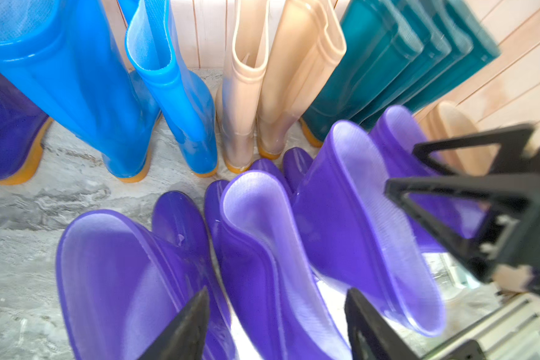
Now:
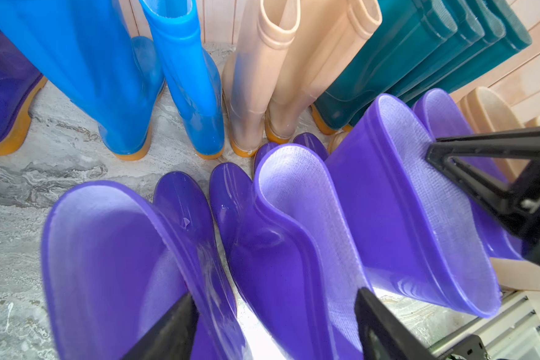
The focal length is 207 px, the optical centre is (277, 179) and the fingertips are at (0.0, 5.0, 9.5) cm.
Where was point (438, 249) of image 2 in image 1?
[387, 268]
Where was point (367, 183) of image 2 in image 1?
[333, 198]
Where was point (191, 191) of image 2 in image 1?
[186, 208]
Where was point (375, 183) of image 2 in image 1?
[339, 198]
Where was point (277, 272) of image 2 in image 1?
[249, 283]
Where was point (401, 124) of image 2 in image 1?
[356, 148]
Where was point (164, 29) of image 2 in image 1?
[149, 78]
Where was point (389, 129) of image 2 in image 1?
[343, 154]
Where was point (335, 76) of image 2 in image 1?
[312, 99]
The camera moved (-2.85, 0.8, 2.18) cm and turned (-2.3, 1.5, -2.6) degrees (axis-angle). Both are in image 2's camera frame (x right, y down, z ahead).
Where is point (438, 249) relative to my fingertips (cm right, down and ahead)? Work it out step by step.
Same point in image 1: (387, 268)
Lens distortion: small
Without the rotation = (387, 268) rotated by (2.3, -1.5, 2.6) degrees = (375, 262)
Disparity in x = 375 - 438 = -63 px
Pixels from centre = 375 - 277 = 98 px
Depth = (focal length * move right - pixels from centre * move ahead) / disparity = (207 * (-2.85) - 98 * 2.18) / (-63) = (-589.95 - 213.64) / (-63) = -803.59 / (-63) = 12.8 cm
Right of the camera ~ 10.0 cm
Down from the camera ~ 4.1 cm
Offset = (right, down, depth) - fingertips = (10.0, 4.1, 12.8) - (0.0, 5.0, 9.5) = (10.0, -0.9, 3.3) cm
Would closing now pinch that exact spot? no
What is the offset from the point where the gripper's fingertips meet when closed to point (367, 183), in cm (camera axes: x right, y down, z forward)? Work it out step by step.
Same point in image 1: (333, 198)
Lens distortion: small
Without the rotation = (333, 198) rotated by (2.3, -1.5, 2.6) degrees = (326, 192)
Disparity in x = 326 - 367 = -41 px
Pixels from centre = 326 - 277 = 49 px
Depth = (focal length * move right - pixels from centre * move ahead) / disparity = (207 * (-2.85) - 49 * 2.18) / (-41) = (-589.95 - 106.82) / (-41) = -696.77 / (-41) = 17.0 cm
Right of the camera = (x - centre x) * depth / focal length = (367 - 277) * 17.0 / 207 = 7.4 cm
Down from the camera = (y - centre y) * depth / focal length = (183 - 179) * 17.0 / 207 = 0.3 cm
Offset = (right, down, depth) - fingertips = (7.4, 0.3, 17.0) - (0.0, 5.0, 9.5) = (7.4, -4.7, 7.5) cm
Would closing now pinch that exact spot? no
